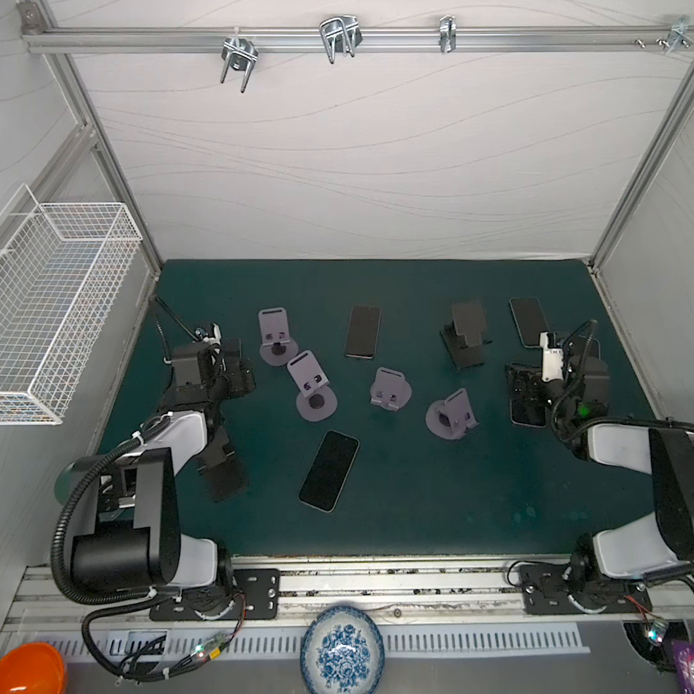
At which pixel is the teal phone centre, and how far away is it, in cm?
(322, 488), 88.0 cm
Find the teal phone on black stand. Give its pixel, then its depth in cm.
(235, 371), 84.6 cm
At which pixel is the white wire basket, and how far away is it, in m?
(9, 340), 0.692 m
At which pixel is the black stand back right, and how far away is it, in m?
(464, 341), 0.992 m
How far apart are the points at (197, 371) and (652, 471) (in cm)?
61.6
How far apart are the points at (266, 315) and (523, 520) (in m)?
0.63
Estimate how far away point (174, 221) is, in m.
1.15
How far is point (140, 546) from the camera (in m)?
0.43
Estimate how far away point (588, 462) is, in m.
0.69
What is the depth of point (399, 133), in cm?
98.4
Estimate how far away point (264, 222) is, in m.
1.16
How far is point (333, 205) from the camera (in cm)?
112.8
